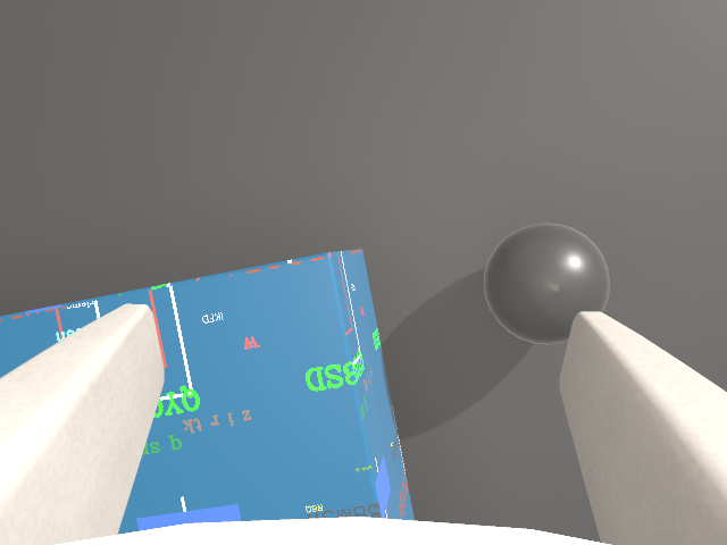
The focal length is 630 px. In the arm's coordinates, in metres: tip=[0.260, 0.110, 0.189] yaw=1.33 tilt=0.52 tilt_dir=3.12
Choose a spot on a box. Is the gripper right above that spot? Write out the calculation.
Box: at (255, 395)
Where the gripper would land: (410, 284)
Offset right in the image ≈ -0.039 m
Offset up in the image ≈ -0.026 m
Image right, in the arm's axes = (cos(yaw), sin(yaw)) = (cos(1.33), sin(1.33)) = (0.238, 0.971)
Image up, in the arm's axes = (-sin(yaw), cos(yaw)) = (-0.971, 0.238)
Move = offset right · image right + offset up · image up = -0.039 · (0.238, 0.971) + (-0.026) · (-0.971, 0.238) = (0.016, -0.044) m
Target = tip + move = (0.260, 0.110) + (0.016, -0.044) = (0.276, 0.066) m
Distance to move = √(0.016² + (-0.044)²) = 0.047 m
Lined up (within 0.02 m)? 0.047 ≥ 0.02, so no
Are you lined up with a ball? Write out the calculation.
Ball: at (545, 282)
Where the gripper would land: (410, 284)
Offset right in the image ≈ 0.042 m
Offset up in the image ≈ 0.005 m
Image right, in the arm's axes = (cos(yaw), sin(yaw)) = (cos(1.33), sin(1.33)) = (0.238, 0.971)
Image up, in the arm's axes = (-sin(yaw), cos(yaw)) = (-0.971, 0.238)
Move = offset right · image right + offset up · image up = 0.042 · (0.238, 0.971) + 0.005 · (-0.971, 0.238) = (0.005, 0.042) m
Target = tip + move = (0.260, 0.110) + (0.005, 0.042) = (0.265, 0.152) m
Distance to move = √(0.005² + 0.042²) = 0.042 m
Lined up (within 0.02 m)? 0.042 ≥ 0.02, so no
